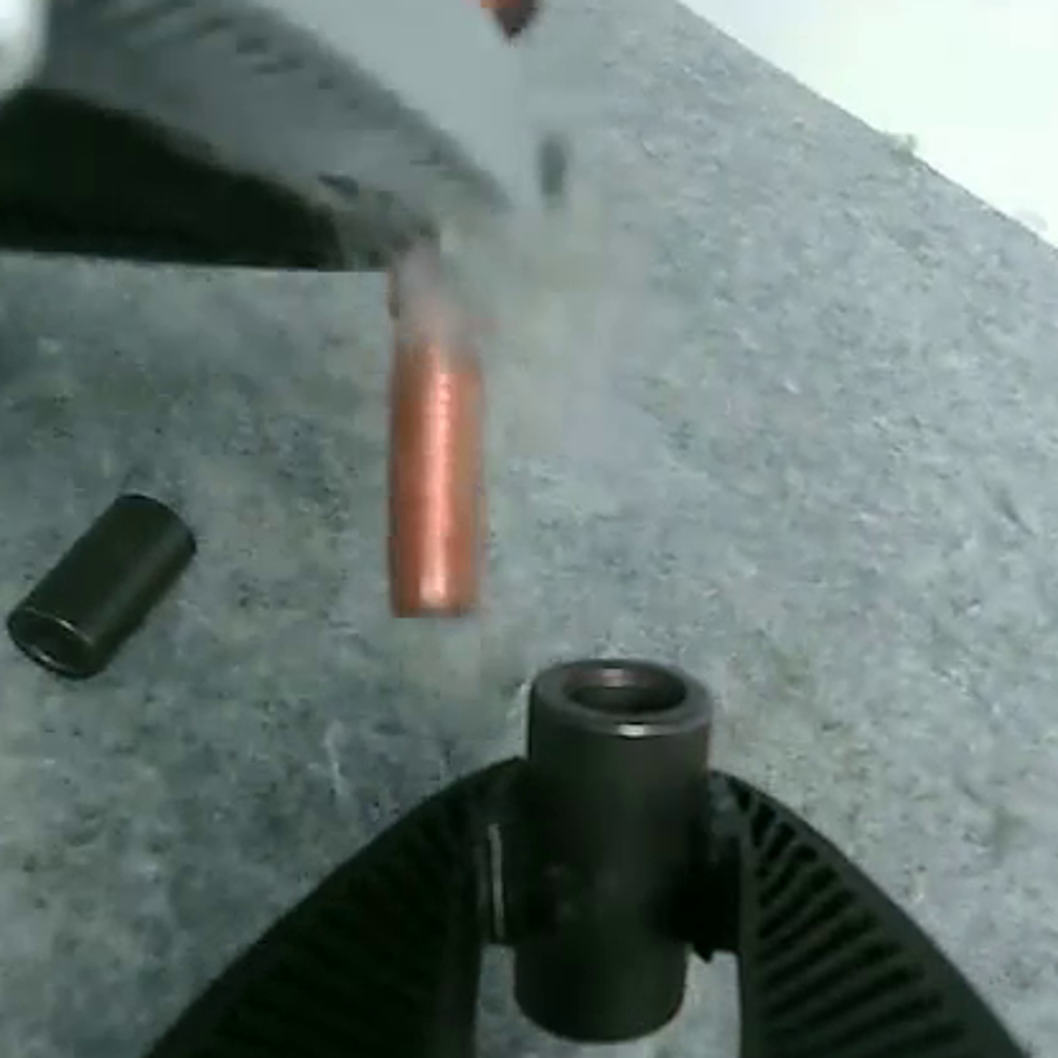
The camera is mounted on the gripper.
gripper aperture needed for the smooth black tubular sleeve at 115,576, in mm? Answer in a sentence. The real-world width of the smooth black tubular sleeve at 115,576 is close to 18 millimeters.
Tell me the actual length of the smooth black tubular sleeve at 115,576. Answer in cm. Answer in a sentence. From one end to the other, the smooth black tubular sleeve at 115,576 is roughly 3.8 centimeters.
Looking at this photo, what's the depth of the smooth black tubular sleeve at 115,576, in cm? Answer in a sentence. The smooth black tubular sleeve at 115,576 lies at roughly 21.1 centimeters from the camera.
